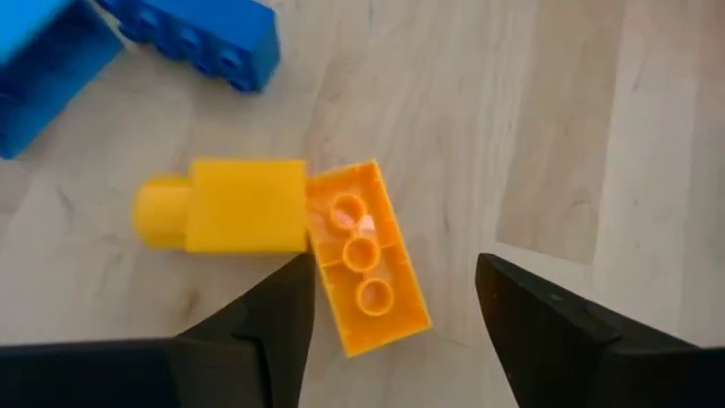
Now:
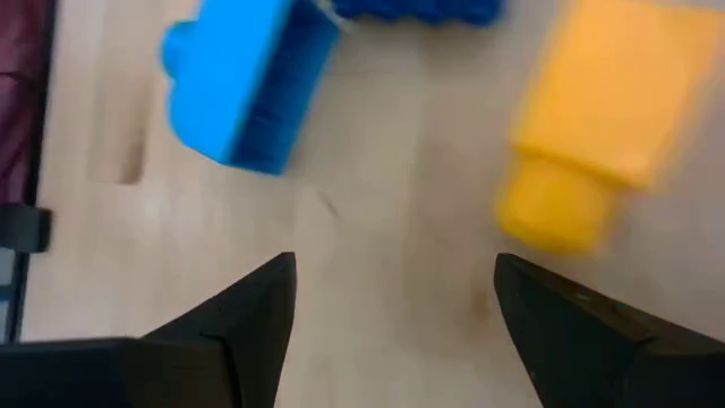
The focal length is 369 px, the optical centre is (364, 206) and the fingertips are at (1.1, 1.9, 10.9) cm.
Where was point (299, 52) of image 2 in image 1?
[72, 48]
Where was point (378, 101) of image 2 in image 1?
[143, 119]
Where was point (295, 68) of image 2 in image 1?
[63, 60]
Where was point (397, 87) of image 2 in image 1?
[163, 113]
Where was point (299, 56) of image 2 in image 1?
[71, 51]
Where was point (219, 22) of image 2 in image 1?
out of view
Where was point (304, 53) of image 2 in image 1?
[77, 51]
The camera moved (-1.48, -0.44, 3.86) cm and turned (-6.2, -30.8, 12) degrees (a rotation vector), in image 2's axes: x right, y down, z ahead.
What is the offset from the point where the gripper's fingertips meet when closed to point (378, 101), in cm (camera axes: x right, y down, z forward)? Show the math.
Same point in image 1: (143, 119)
Lens distortion: small, but the point shifts too little to triangulate reliably
Depth by eye ≈ 13.4 cm
Right of the camera = (x − centre x) × depth / focal length = (378 − 364) × 13.4 / 369 = 0.5 cm
Down from the camera = (y − centre y) × depth / focal length = (101 − 206) × 13.4 / 369 = -3.8 cm
Offset = (right, down, depth) − fingertips = (0.5, -3.8, 13.4) − (1.1, 1.9, 10.9) = (-0.6, -5.7, 2.5) cm
Between the fingers? no
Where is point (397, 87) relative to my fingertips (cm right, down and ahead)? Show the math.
Same point in image 1: (163, 113)
Lens distortion: small
Corrected for the turn = (163, 113) rotated by (6.2, 30.8, -12) degrees = (358, 104)
Parallax in x = 358 − 397 = -39 px
Pixels from centre = 358 − 364 = -6 px
Depth = (focal length × move right − pixels from centre × move ahead) / parallax = (369 × (-1.48) − (-6) × 3.86) / (-39) = (-546.12 − (-23.16)) / (-39) = -522.96 / (-39) = 13.4 cm
Right of the camera = (x − centre x) × depth / focal length = (397 − 364) × 13.4 / 369 = 1.2 cm
Down from the camera = (y − centre y) × depth / focal length = (87 − 206) × 13.4 / 369 = -4.3 cm
Offset = (right, down, depth) − fingertips = (1.2, -4.3, 13.4) − (1.1, 1.9, 10.9) = (0.1, -6.2, 2.5) cm
Between the fingers? no
